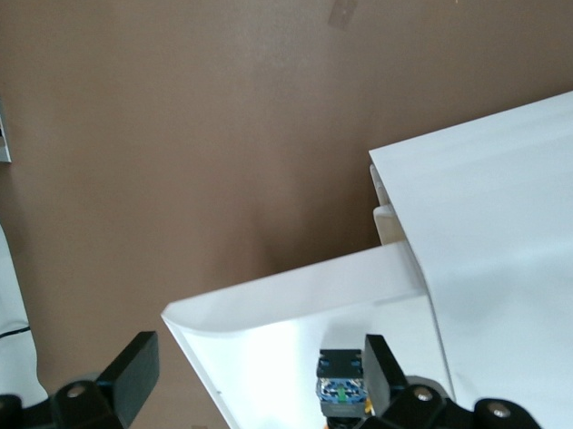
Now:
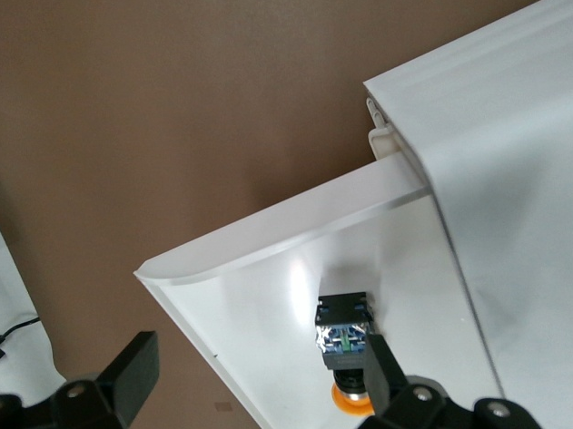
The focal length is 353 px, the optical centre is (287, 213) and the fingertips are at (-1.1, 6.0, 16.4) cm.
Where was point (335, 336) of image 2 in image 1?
[333, 387]
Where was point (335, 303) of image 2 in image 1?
[335, 357]
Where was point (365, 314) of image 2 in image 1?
[360, 370]
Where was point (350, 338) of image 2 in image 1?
[346, 390]
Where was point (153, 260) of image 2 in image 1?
[177, 305]
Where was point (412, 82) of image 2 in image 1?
[414, 169]
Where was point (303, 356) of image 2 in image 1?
[301, 405]
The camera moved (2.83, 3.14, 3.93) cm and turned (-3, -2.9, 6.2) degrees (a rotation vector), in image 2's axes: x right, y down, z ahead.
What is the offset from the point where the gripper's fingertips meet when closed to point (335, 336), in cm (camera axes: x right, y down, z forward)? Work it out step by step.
In image 1: (333, 387)
Lens distortion: small
Corrected for the turn = (333, 387) rotated by (3, 2.9, -6.2) degrees = (367, 359)
Shift in x = 367 - 335 = 32 px
Pixels from centre = 367 - 287 = 80 px
Depth = (focal length * move right - pixels from centre * move ahead) / shift = (353 * 2.83 - 80 * 3.93) / 32 = (998.99 - 314.4) / 32 = 684.59 / 32 = 21.4 cm
Right of the camera = (x - centre x) * depth / focal length = (335 - 287) * 21.4 / 353 = 2.9 cm
Down from the camera = (y - centre y) * depth / focal length = (336 - 213) * 21.4 / 353 = 7.5 cm
Offset = (right, down, depth) - fingertips = (2.9, 7.5, 21.4) - (-1.1, 6.0, 16.4) = (4.0, 1.5, 5.0) cm
Between the fingers? no
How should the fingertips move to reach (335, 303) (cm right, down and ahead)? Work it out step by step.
In image 1: (335, 357)
Lens distortion: small
Corrected for the turn = (335, 357) rotated by (3, 2.9, -6.2) degrees = (366, 330)
Shift in x = 366 - 335 = 31 px
Pixels from centre = 366 - 287 = 79 px
Depth = (focal length * move right - pixels from centre * move ahead) / shift = (353 * 2.83 - 79 * 3.93) / 31 = (998.99 - 310.47) / 31 = 688.52 / 31 = 22.2 cm
Right of the camera = (x - centre x) * depth / focal length = (335 - 287) * 22.2 / 353 = 3.0 cm
Down from the camera = (y - centre y) * depth / focal length = (303 - 213) * 22.2 / 353 = 5.7 cm
Offset = (right, down, depth) - fingertips = (3.0, 5.7, 22.2) - (-1.1, 6.0, 16.4) = (4.1, -0.3, 5.8) cm
Between the fingers? no
